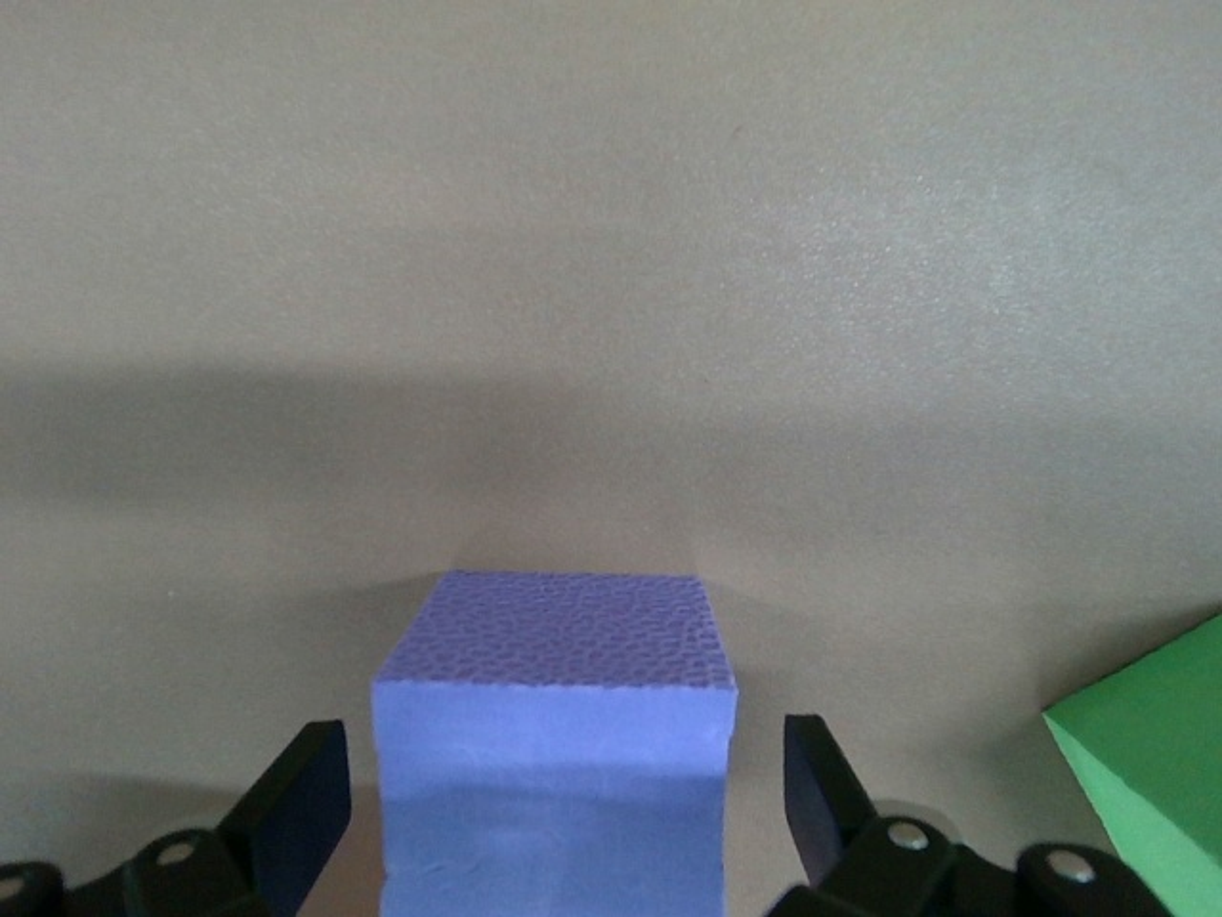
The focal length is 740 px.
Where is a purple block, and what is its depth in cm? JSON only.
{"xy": [554, 707], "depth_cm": 11.4}
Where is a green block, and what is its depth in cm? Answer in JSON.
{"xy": [1138, 734], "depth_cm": 16.1}
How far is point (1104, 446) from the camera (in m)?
0.172
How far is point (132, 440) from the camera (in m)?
0.170
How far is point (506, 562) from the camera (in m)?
0.175
